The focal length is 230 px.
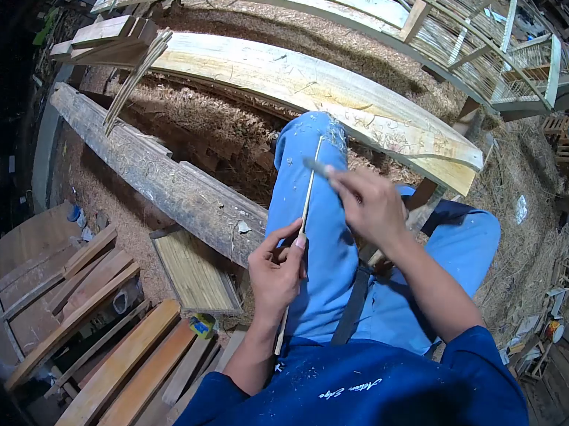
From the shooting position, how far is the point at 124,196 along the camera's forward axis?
128.8cm

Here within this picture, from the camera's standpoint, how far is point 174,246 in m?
0.856

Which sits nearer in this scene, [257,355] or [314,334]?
[257,355]

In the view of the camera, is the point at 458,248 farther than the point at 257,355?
Yes

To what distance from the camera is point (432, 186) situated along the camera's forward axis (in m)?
0.461

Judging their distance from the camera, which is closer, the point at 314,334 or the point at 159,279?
the point at 314,334

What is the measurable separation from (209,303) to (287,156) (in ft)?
2.526

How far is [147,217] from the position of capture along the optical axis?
1266mm

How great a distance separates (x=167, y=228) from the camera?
32.82 inches

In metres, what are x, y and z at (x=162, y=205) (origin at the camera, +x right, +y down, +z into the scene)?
(-0.332, -0.020, 0.547)

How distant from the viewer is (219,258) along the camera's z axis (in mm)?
800

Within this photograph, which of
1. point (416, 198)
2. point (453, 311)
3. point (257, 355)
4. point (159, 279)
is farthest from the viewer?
point (159, 279)

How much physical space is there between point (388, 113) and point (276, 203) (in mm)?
274

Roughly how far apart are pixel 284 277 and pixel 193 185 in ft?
1.140

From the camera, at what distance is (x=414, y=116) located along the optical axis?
0.362 m

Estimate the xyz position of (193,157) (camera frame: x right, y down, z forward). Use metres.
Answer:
(-0.417, -0.253, 0.954)

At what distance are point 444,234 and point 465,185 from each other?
154 mm

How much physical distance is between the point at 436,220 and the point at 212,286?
81.8 cm

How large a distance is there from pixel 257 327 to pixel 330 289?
0.427ft

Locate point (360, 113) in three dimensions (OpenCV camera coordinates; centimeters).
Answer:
(14.0, -18.9, 37.9)

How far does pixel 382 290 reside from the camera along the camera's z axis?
37.9 centimetres

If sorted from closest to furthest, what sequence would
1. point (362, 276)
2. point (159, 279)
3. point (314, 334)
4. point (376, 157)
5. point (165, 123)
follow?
point (314, 334) → point (362, 276) → point (376, 157) → point (165, 123) → point (159, 279)

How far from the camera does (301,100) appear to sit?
15.99 inches
